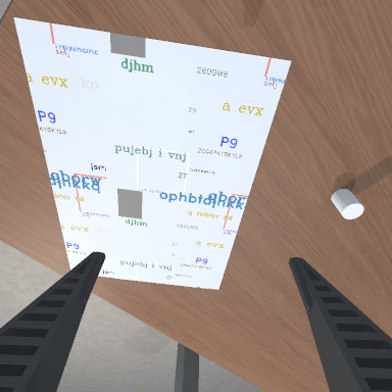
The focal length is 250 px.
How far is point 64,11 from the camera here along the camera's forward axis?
0.182 meters

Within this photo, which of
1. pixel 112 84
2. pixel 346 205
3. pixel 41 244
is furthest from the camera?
pixel 41 244

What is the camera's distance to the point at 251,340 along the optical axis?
0.448 metres

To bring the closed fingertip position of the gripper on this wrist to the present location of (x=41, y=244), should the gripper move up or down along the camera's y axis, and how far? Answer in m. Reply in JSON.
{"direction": "down", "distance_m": 0.029}

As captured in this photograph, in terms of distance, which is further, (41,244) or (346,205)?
(41,244)

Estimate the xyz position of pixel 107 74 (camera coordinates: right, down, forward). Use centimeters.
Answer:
(-7.2, -9.9, 20.5)

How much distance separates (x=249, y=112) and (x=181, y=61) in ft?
0.229

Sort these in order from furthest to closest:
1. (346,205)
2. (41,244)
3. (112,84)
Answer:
(41,244) → (346,205) → (112,84)

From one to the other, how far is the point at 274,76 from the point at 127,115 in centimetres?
12.8

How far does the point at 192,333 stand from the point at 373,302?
0.937 feet

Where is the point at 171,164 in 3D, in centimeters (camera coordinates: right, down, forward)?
(-2.4, -3.1, 25.1)

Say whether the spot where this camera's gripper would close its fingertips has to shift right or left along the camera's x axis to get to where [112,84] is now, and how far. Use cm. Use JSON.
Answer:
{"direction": "left", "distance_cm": 6.9}

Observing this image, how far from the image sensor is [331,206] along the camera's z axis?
0.906 feet

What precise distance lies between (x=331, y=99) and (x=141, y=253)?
0.873 ft

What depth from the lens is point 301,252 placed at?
1.043 ft

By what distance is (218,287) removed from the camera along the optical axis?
36.3 cm

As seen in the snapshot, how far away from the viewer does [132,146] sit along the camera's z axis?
0.241 metres

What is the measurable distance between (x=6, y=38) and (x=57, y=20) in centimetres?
4.5

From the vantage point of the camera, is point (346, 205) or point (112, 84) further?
point (346, 205)

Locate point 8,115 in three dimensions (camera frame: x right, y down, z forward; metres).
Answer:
(-0.170, -0.073, 0.227)

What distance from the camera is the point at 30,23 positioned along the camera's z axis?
18.7 cm

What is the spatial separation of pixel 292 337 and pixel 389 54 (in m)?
0.427

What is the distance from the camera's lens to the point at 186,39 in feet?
0.624

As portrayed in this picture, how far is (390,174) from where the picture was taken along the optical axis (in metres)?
0.252

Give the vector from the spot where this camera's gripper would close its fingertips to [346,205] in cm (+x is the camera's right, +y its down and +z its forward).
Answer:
(14.4, -2.4, 10.6)

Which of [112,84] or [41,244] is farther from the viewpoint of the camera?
[41,244]
